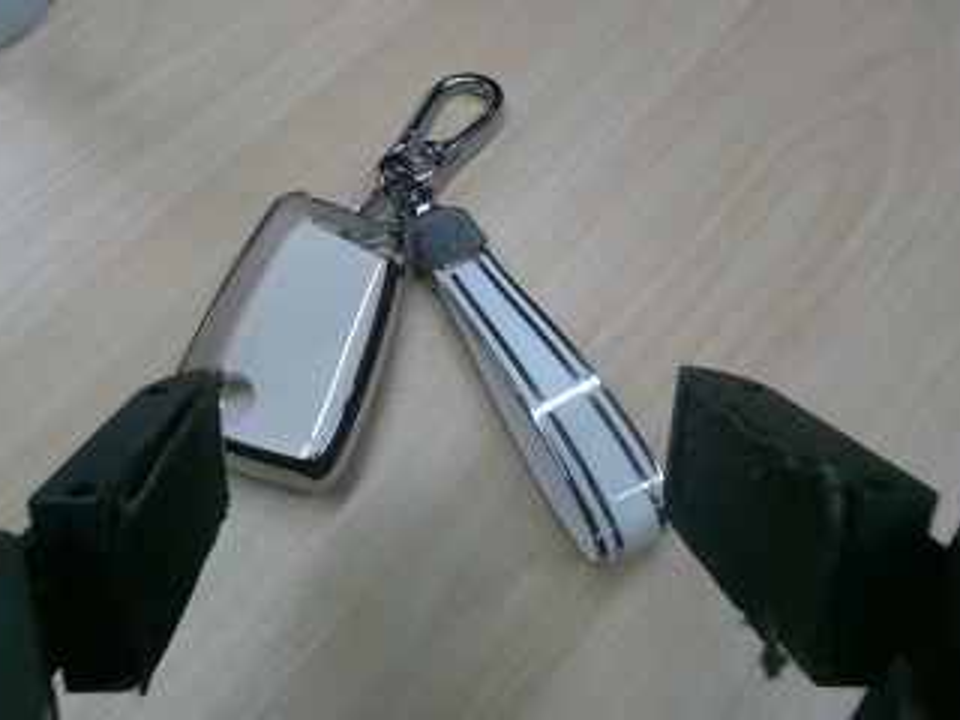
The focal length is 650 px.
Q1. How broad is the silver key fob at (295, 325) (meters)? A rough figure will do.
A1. 0.04

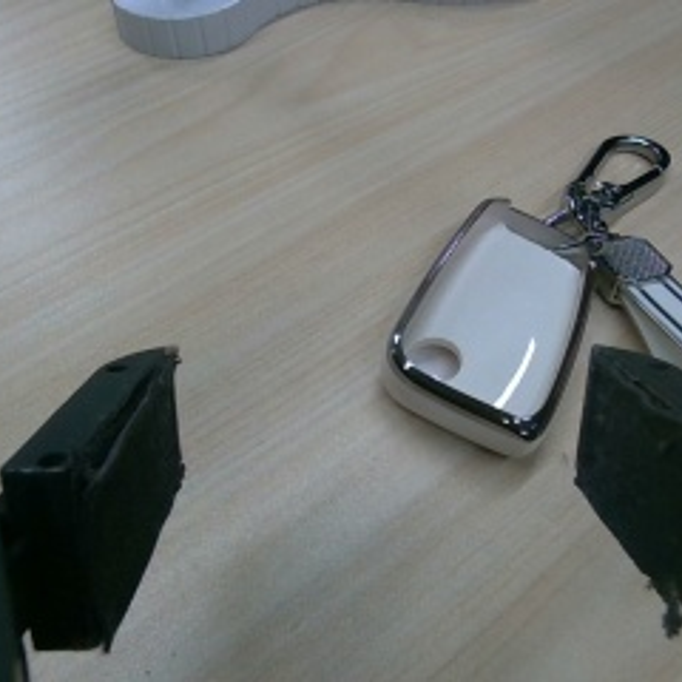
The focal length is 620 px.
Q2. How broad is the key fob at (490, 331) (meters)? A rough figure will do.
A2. 0.04

